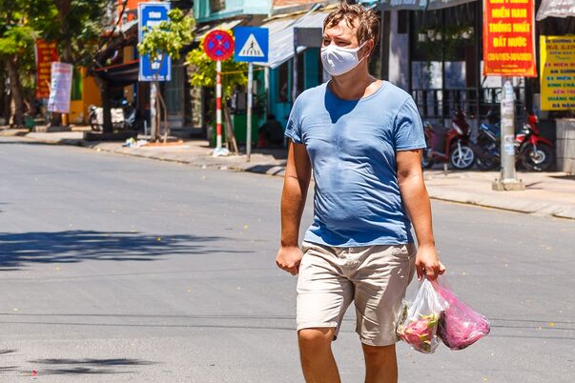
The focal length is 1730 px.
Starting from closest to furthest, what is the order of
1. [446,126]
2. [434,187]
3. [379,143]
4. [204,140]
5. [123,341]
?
[379,143]
[123,341]
[434,187]
[446,126]
[204,140]

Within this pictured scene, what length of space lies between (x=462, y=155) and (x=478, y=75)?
3.44m

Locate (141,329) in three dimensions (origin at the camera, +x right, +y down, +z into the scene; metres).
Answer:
(-1.03, 0.97, 12.19)

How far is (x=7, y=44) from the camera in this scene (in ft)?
209

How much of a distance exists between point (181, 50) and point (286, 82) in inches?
195

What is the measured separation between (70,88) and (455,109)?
2570cm

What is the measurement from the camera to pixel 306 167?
7377mm

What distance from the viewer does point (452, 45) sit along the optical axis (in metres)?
39.9

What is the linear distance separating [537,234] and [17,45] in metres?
45.7

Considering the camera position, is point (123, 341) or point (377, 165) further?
point (123, 341)

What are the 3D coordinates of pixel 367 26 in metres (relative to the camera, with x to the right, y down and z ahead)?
(0.33, -0.68, 7.13)

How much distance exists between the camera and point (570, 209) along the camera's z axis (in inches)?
965

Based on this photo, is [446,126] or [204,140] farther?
[204,140]

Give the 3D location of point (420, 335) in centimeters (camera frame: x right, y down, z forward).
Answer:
(53, 58, 698)

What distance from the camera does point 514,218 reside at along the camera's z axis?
2367 centimetres

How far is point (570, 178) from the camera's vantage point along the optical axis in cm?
3171

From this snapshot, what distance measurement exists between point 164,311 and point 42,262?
13.8ft

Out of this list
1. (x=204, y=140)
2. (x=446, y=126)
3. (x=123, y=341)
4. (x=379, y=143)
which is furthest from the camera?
(x=204, y=140)

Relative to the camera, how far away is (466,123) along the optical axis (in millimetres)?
35789

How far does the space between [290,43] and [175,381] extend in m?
37.0

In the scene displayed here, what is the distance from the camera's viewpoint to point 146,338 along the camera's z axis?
11.7m

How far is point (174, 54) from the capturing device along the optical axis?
162 ft

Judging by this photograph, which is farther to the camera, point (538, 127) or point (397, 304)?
point (538, 127)
